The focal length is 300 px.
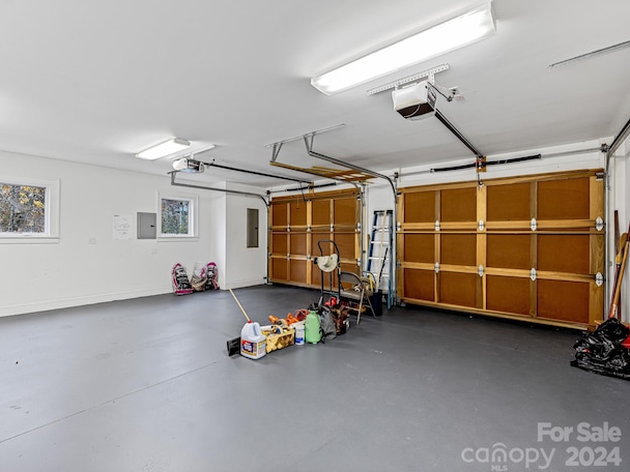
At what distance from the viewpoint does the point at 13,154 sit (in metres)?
4.86

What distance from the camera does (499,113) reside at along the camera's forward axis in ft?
10.4

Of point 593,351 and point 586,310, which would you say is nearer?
point 593,351

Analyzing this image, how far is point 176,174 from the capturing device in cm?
672

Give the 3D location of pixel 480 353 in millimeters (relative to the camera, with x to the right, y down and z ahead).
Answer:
(1881, 1338, 3448)

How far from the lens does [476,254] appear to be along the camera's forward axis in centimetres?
502

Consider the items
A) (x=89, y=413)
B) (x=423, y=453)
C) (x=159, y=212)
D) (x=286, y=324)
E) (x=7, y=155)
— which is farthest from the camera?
(x=159, y=212)

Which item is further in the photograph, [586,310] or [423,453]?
[586,310]

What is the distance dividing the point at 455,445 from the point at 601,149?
4.32 meters

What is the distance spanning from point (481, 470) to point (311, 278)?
5.81 meters

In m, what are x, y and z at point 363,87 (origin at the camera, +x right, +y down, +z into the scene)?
(0.42, -1.29, 2.62)

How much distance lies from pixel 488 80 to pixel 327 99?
4.46 feet

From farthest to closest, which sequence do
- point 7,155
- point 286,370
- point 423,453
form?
point 7,155 → point 286,370 → point 423,453

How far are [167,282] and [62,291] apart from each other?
73.1 inches

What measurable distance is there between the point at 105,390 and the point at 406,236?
195 inches

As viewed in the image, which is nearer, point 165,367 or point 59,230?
point 165,367

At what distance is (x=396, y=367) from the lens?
306cm

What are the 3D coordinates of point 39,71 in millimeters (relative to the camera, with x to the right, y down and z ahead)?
(-2204, -1316, 2394)

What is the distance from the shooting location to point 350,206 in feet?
22.0

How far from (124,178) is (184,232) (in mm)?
1777

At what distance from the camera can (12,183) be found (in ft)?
16.0

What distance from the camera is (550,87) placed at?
2625mm

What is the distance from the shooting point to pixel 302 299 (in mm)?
6327
